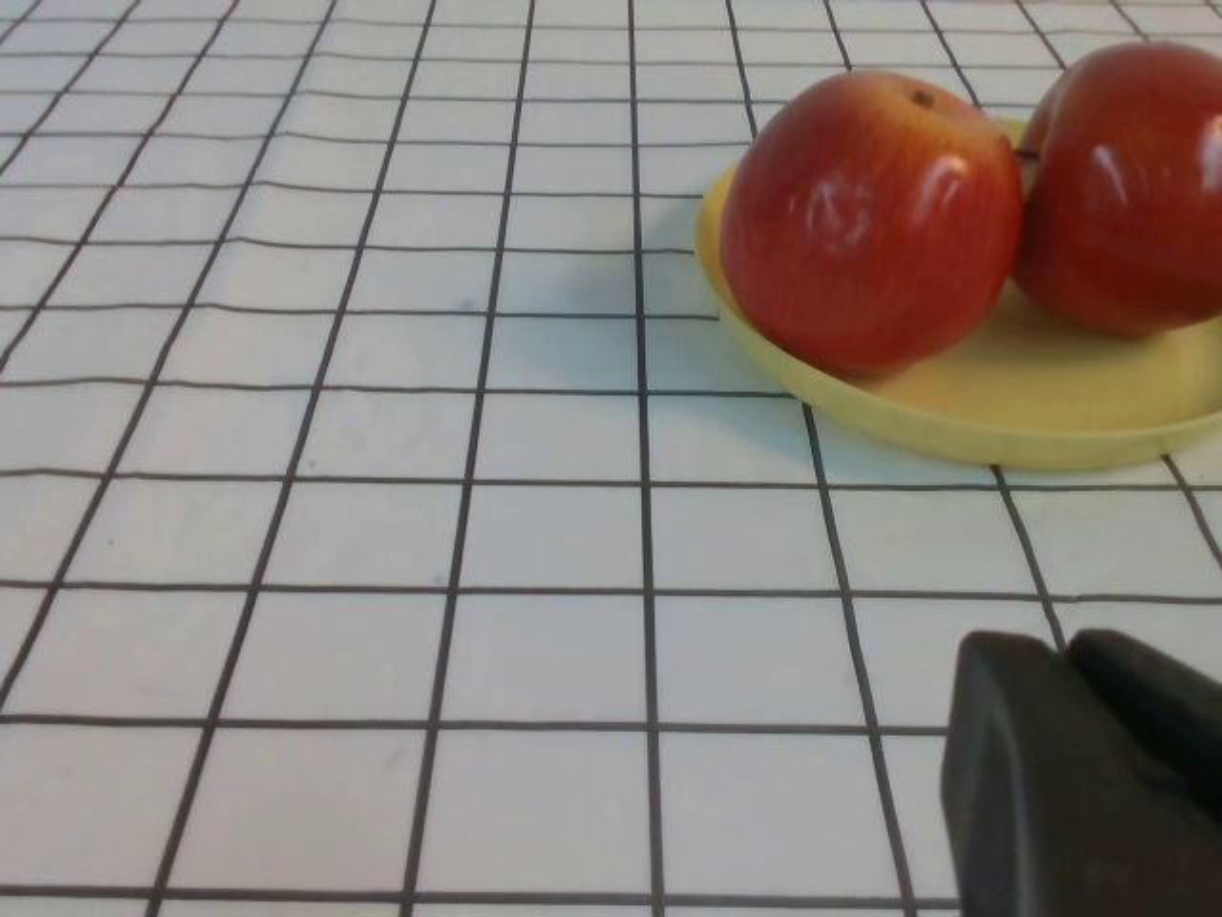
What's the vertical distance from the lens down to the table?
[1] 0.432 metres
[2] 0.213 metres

2

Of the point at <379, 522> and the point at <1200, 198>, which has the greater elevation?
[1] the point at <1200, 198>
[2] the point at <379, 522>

1

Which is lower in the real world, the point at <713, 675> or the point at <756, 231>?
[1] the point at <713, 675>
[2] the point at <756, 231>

1

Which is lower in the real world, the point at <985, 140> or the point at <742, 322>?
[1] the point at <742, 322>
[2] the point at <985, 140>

1

